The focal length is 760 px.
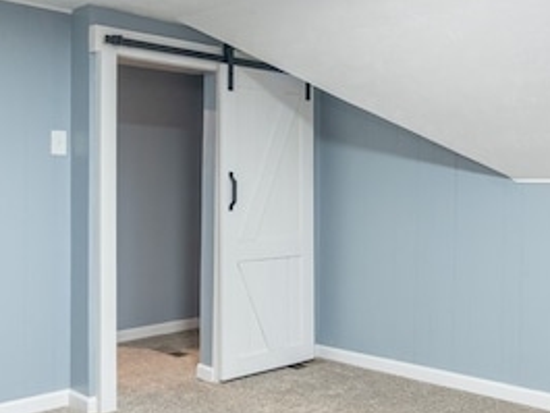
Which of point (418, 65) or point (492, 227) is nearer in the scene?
point (418, 65)

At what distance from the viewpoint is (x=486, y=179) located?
4.07 m

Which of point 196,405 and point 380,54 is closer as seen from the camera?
point 380,54

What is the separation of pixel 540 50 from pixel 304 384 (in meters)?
2.35

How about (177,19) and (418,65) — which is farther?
(177,19)

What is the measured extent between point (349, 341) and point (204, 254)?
1.11m

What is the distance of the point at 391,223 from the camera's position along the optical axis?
4.56 metres

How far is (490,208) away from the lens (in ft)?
13.3

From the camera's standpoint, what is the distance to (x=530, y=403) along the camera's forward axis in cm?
388

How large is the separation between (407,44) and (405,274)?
1.73 m

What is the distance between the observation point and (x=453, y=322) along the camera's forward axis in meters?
4.24

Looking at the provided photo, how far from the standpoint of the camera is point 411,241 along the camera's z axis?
446 centimetres

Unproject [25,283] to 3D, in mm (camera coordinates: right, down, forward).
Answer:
(-1220, 374, 3775)

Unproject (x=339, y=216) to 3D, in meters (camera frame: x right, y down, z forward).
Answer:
(0.42, 0.06, 4.86)

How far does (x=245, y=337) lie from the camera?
14.7 ft

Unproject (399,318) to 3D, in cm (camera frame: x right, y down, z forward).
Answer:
(75, 66, 452)

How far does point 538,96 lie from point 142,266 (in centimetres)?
354

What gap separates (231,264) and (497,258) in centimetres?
148

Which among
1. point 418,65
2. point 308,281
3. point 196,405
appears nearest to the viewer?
point 418,65

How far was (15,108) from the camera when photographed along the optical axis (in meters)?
3.69

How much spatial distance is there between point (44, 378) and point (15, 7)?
6.02ft

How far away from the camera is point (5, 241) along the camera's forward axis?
12.1 feet

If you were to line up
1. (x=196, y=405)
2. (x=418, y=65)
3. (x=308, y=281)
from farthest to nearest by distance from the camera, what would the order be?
1. (x=308, y=281)
2. (x=196, y=405)
3. (x=418, y=65)
